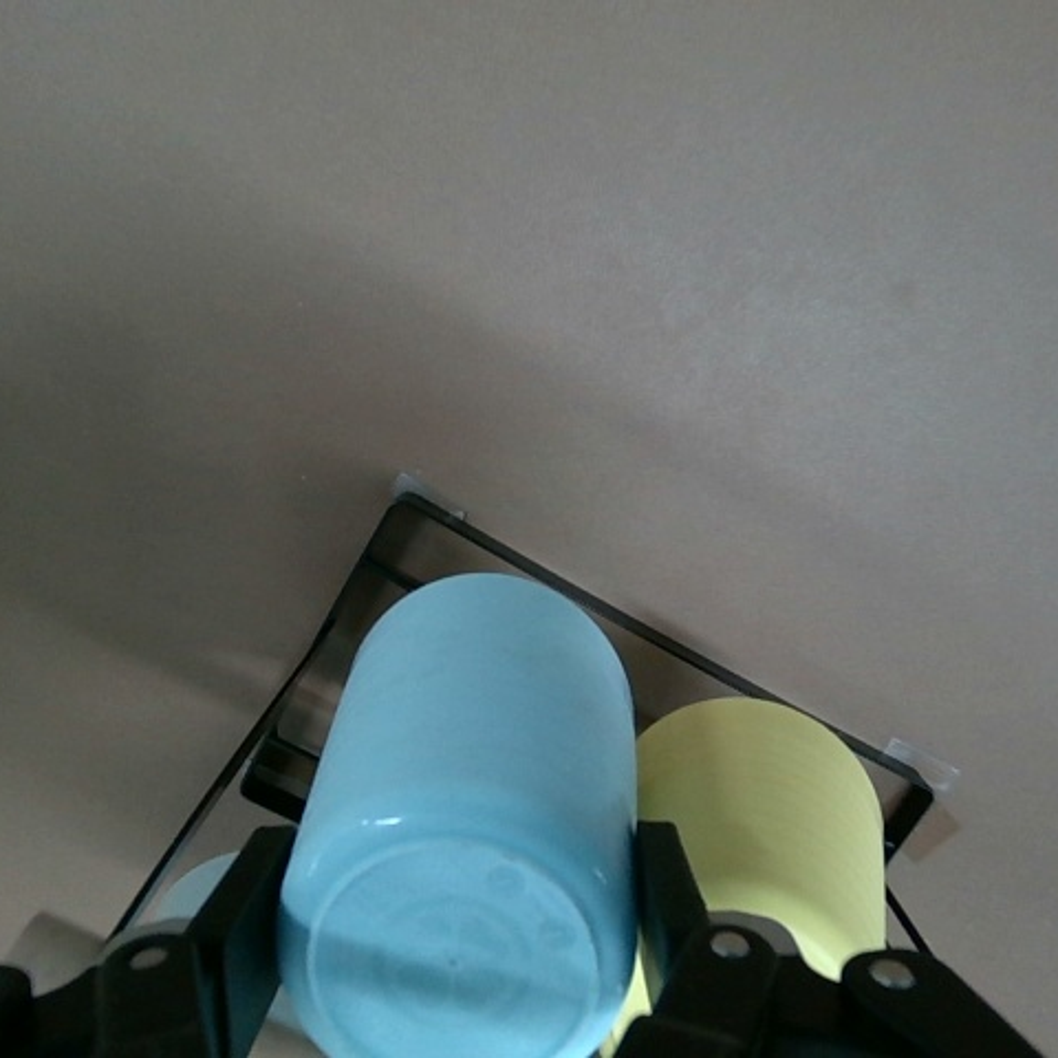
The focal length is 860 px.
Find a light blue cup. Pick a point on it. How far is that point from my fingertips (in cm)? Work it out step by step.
Where the fingertips would meet: pixel (466, 861), depth: about 16.4 cm
Light blue cup: pixel (461, 904), depth: about 12.9 cm
Forward = object depth - fingertip depth = 12.9 - 16.4 = -3.5 cm
Right of the fingertips: about 0.1 cm
Down from the fingertips: about -0.7 cm
Straight-line distance = sqrt(forward^2 + right^2 + down^2) = sqrt((-3.5)^2 + 0.1^2 + (-0.7)^2) = 3.6 cm
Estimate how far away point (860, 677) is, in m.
0.319
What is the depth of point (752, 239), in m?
0.280
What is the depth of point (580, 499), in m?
0.303
